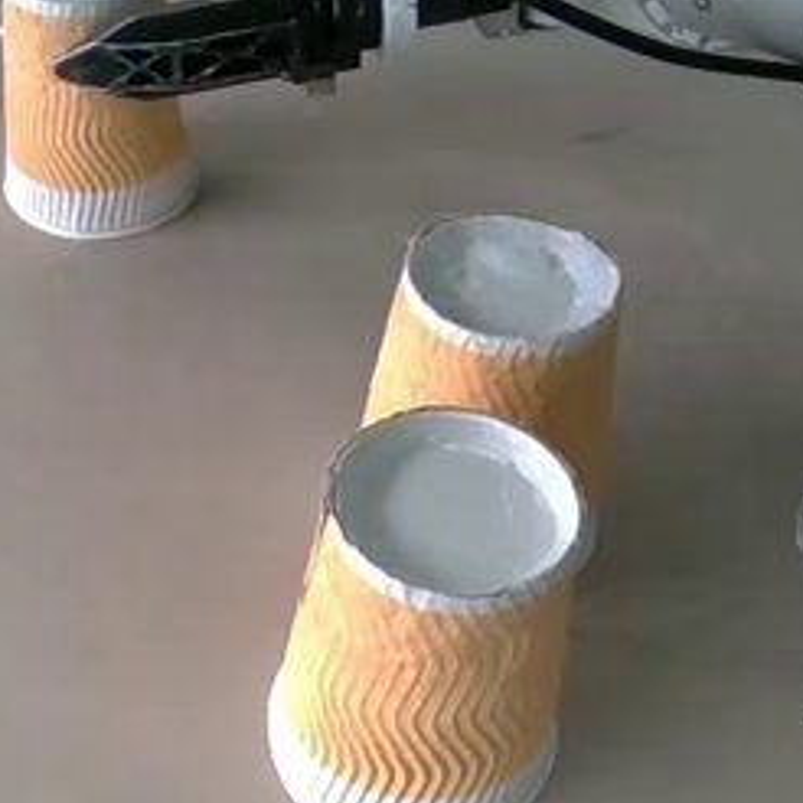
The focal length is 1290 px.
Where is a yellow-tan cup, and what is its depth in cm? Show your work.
Position in the image: (429, 641)
Edges: (304, 596), (563, 664)
Size in pixels = √((563 − 304)² + (664 − 596)²) = 268 px
True size ≈ 5.8 cm
Distance from the camera = focal length × true size / size in pixels = 1290 × 5.8 / 268 = 27.9 cm
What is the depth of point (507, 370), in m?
0.299
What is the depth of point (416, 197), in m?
0.469
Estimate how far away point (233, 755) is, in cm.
31.3
